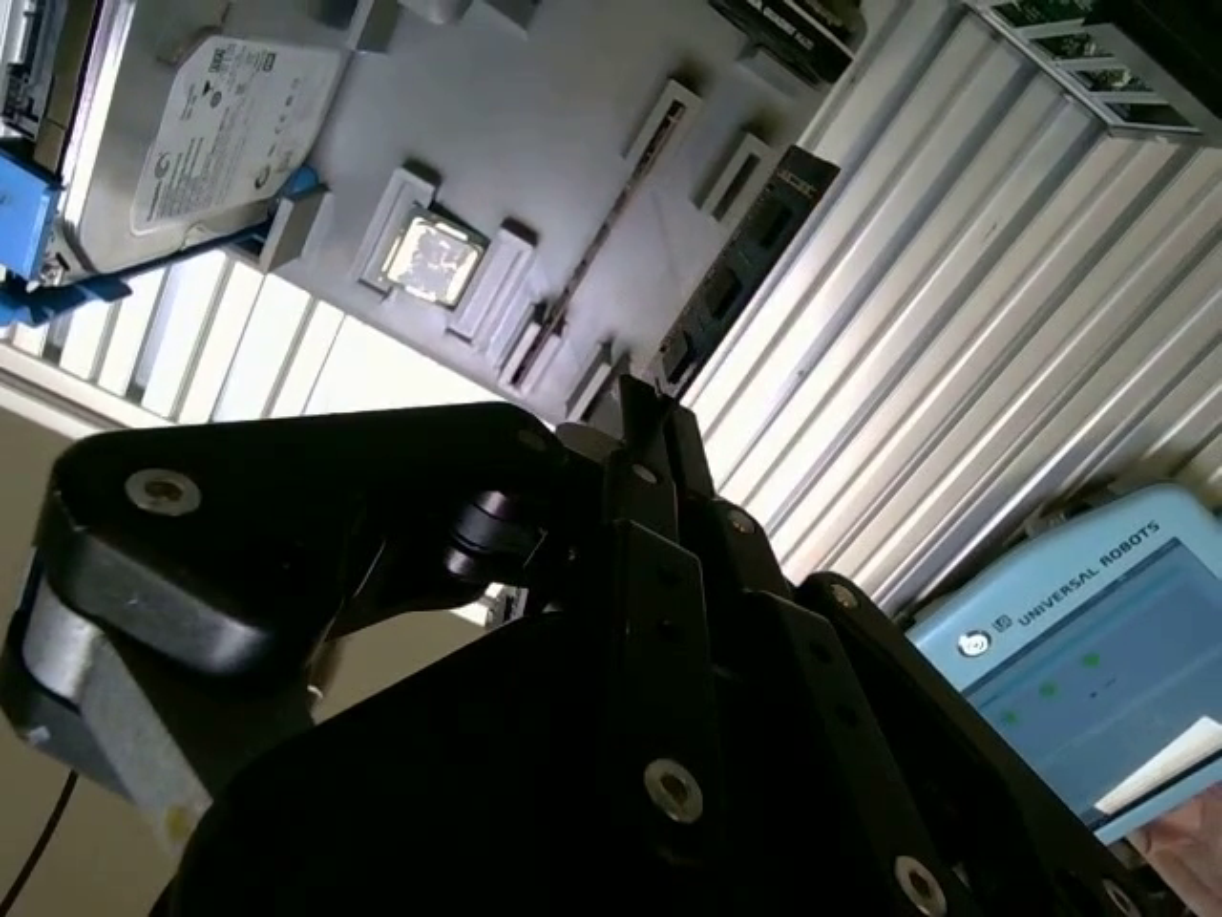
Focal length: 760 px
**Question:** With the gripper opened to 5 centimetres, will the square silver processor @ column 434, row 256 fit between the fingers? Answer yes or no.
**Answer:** Yes

